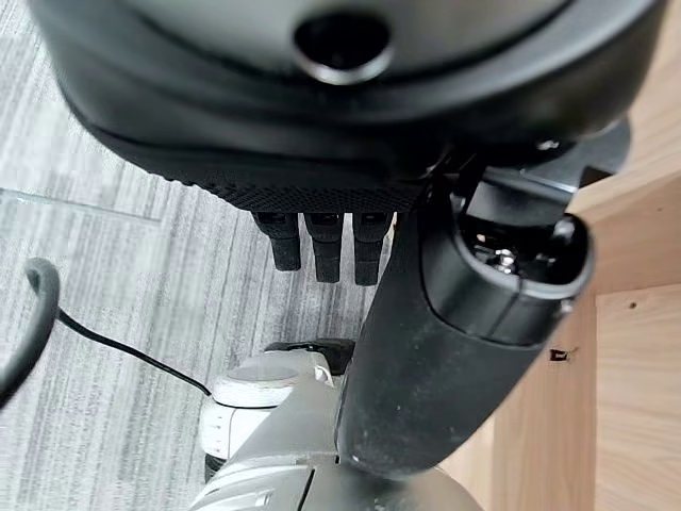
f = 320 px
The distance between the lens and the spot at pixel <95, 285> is 52.0 cm.
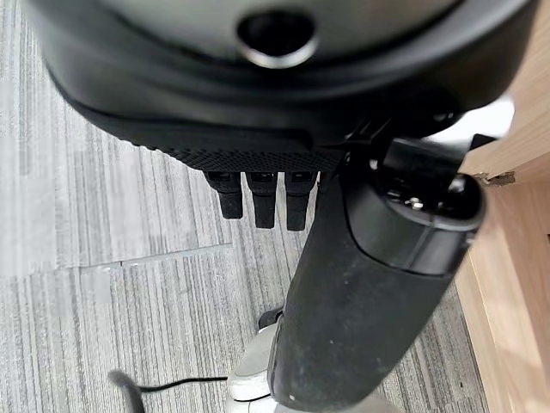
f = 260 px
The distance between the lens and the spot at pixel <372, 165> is 6.1 cm.
